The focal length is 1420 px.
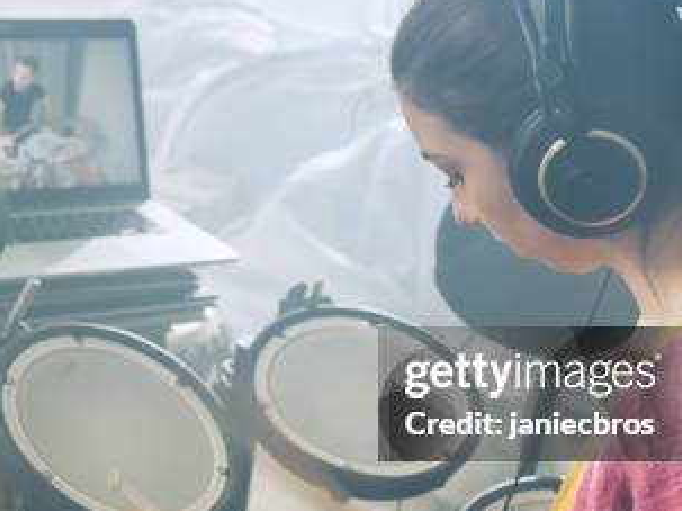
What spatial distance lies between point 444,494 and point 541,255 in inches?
58.9

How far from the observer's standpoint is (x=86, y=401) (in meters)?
1.30

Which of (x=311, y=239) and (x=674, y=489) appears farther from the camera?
(x=311, y=239)

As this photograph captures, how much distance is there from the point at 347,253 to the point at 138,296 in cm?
93

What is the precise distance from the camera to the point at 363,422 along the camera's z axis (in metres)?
1.42

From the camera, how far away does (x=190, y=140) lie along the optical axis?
306 centimetres

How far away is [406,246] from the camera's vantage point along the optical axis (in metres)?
2.68

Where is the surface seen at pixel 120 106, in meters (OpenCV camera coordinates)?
(-0.32, -0.21, 2.01)

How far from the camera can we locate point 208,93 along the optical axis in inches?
120

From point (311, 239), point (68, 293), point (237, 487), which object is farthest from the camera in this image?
point (311, 239)

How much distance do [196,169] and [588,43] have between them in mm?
2231

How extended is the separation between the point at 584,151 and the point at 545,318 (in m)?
0.70

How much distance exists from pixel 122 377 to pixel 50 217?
678 millimetres

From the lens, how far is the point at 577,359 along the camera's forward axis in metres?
1.41

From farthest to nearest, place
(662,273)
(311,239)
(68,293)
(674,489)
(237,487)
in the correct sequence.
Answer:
(311,239)
(68,293)
(237,487)
(662,273)
(674,489)

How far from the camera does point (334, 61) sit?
298 cm

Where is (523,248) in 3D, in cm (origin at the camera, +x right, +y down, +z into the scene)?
(12, 0, 94)

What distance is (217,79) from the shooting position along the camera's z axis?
3043 mm

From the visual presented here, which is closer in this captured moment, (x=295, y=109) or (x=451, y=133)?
(x=451, y=133)

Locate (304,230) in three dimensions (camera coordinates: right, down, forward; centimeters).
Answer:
(-7, -5, 277)

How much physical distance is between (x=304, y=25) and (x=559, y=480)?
206 centimetres

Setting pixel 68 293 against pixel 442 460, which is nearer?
pixel 442 460

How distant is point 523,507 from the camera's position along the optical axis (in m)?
1.47
